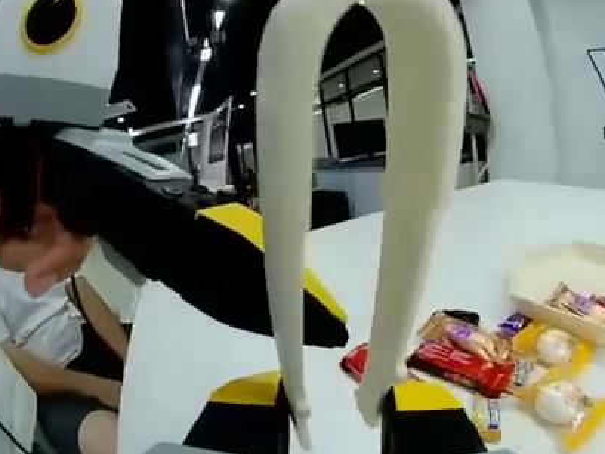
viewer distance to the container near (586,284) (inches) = 9.9
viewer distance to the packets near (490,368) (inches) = 7.4
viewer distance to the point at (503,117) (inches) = 80.3
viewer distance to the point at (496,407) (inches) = 6.0
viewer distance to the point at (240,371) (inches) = 10.8
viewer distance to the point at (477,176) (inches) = 93.9
